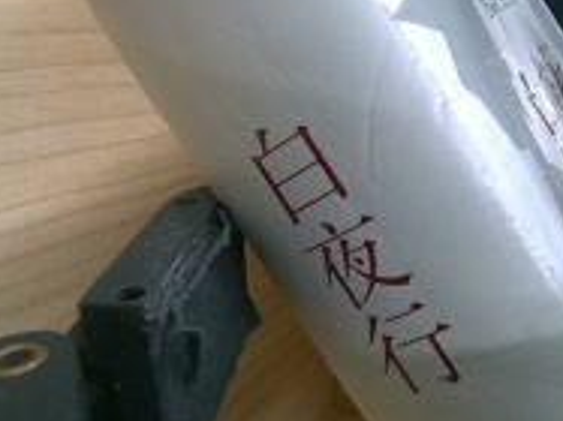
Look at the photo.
For this image, determine the depth of pixel column 444, row 166.
1. 0.142 metres
2. 0.075 metres
2.
For this image, determine the depth of pixel column 296, row 199.
1. 0.056 metres
2. 0.083 metres
2.
For this image, determine the depth of pixel column 146, row 401.
1. 0.205 metres
2. 0.121 metres
3. 0.071 metres
3.
For this image, determine the depth of pixel column 158, row 22.
1. 0.082 metres
2. 0.022 metres
3. 0.034 metres
4. 0.053 metres
1.
For this image, determine the depth of pixel column 152, row 169.
1. 0.170 metres
2. 0.097 metres
1.
